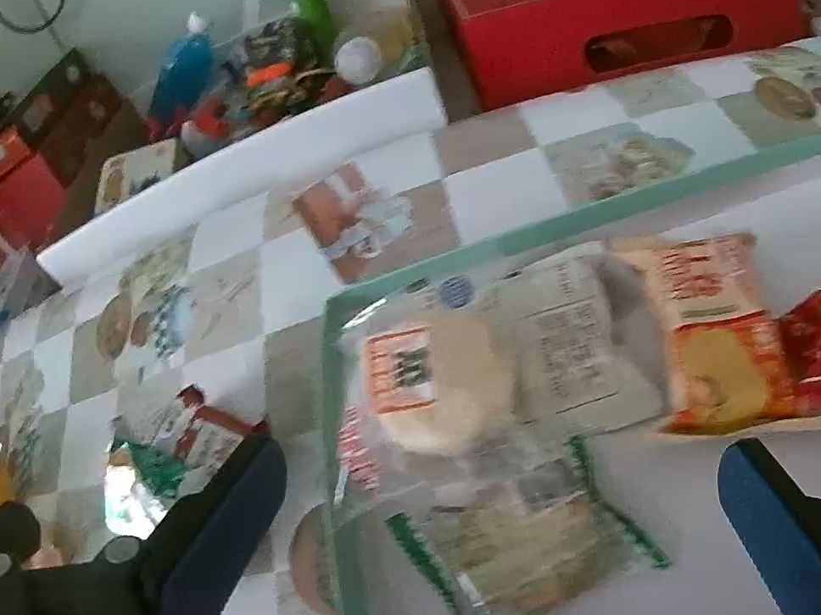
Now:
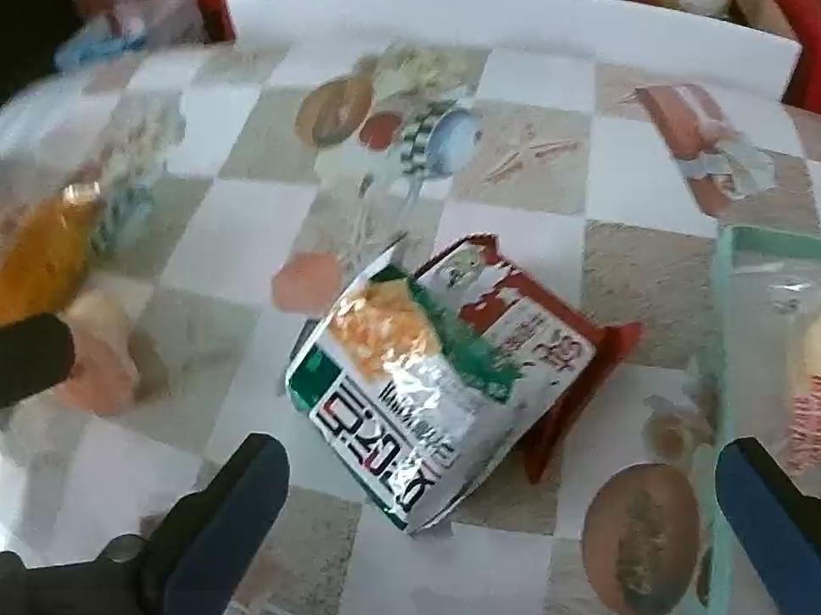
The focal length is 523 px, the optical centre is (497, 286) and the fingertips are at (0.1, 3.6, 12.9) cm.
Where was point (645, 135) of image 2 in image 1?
[300, 239]
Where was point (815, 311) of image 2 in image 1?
[362, 351]
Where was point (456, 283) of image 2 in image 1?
[172, 429]
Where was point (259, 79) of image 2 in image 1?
[70, 320]
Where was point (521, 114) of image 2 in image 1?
[215, 273]
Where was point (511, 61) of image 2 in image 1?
[212, 225]
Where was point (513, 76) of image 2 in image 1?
[211, 240]
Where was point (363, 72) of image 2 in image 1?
[123, 287]
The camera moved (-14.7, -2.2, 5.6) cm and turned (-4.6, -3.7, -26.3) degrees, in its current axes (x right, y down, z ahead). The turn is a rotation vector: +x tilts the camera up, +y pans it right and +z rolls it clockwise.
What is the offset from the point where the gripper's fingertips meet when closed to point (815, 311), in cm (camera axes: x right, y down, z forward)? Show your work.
Match in image 1: (362, 351)
Lens distortion: too large to triangulate
Depth: about 15.1 cm
Right of the camera: about 10.6 cm
Down from the camera: about 0.8 cm
From the fingertips = (right, down, depth) - fingertips = (10.6, 0.8, 15.1) - (0.1, 3.6, 12.9) = (10.5, -2.8, 2.2) cm
Between the fingers? no
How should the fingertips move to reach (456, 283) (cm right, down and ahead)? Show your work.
Match in image 1: (172, 429)
Lens distortion: too large to triangulate
Depth: about 17.7 cm
Right of the camera = (x - centre x) * depth / focal length = (456 - 497) * 17.7 / 523 = -1.4 cm
Down from the camera = (y - centre y) * depth / focal length = (283 - 286) * 17.7 / 523 = -0.1 cm
From the fingertips = (right, down, depth) - fingertips = (-1.4, -0.1, 17.7) - (0.1, 3.6, 12.9) = (-1.5, -3.7, 4.8) cm
Between the fingers? no
